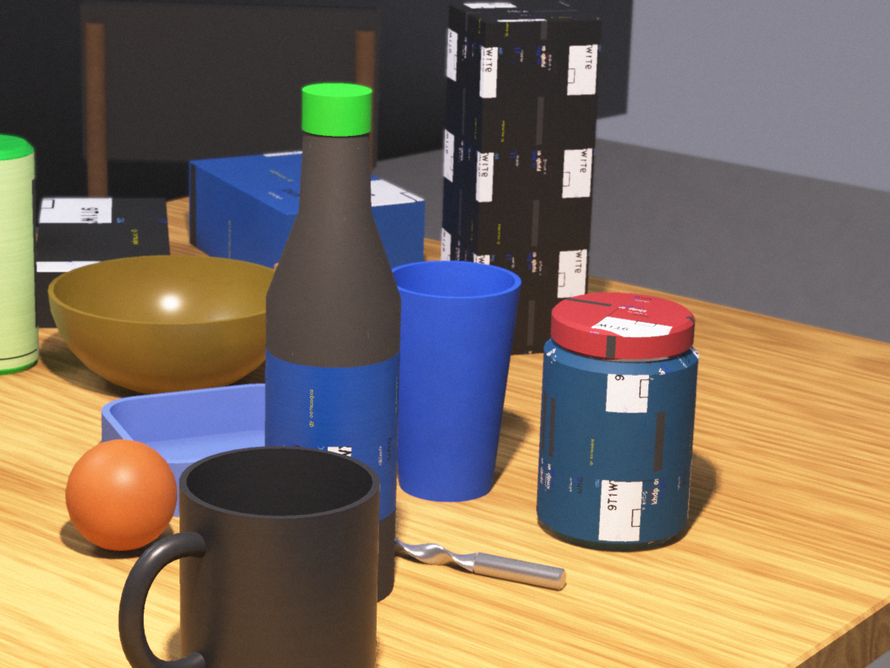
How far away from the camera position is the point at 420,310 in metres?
1.084

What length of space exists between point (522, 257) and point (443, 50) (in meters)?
4.782

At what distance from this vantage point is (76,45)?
516.9cm

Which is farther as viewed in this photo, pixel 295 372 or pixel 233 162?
pixel 233 162

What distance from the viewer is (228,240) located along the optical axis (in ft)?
4.981

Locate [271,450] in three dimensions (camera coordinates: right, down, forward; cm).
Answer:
(-7.3, 4.9, 92.4)

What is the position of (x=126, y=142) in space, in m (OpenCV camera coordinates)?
(-0.455, -0.274, 3.144)

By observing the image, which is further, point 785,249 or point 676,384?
point 785,249

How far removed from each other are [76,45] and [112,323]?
4071 millimetres

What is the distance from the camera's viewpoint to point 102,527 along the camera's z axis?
3.355 feet

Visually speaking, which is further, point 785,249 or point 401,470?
point 785,249

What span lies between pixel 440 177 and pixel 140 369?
461.9 centimetres

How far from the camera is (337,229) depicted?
95.0cm

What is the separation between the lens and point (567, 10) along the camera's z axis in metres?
1.336

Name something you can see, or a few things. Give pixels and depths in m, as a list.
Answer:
- box [522,150]: 1.317 m

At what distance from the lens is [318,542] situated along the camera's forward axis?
0.858m

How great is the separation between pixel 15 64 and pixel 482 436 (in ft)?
13.542

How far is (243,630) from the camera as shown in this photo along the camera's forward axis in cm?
86.6
